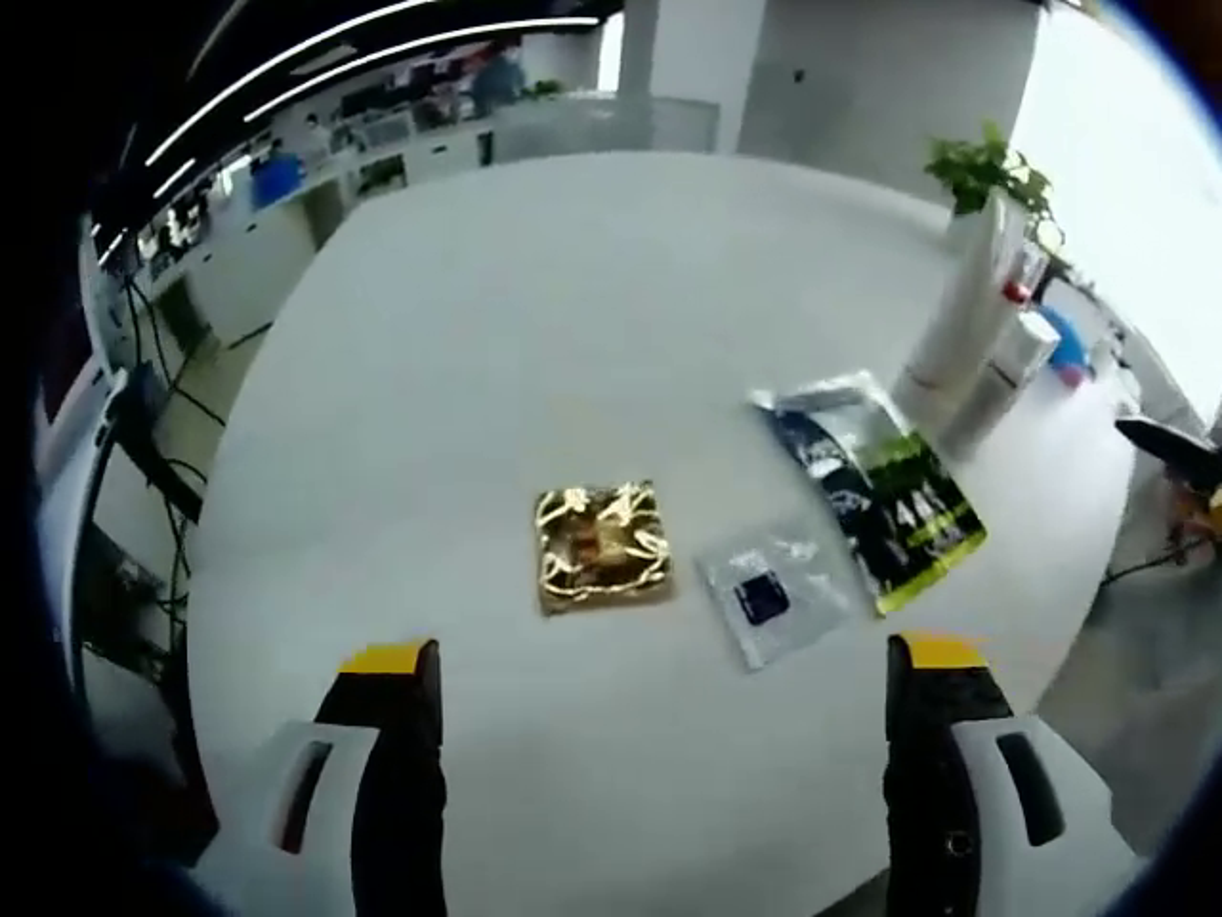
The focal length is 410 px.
Q: If this photo were rotated a quarter turn anticlockwise, which part would the dark-and-green pouch end up in, top or bottom?
(A) bottom
(B) top
A: (B)
Q: So that the arms' paths don't cross, which object should the right-hand arm in the image handle, the gold packet at pixel (604, 547) or the dark-and-green pouch?
(A) the dark-and-green pouch
(B) the gold packet
A: (A)
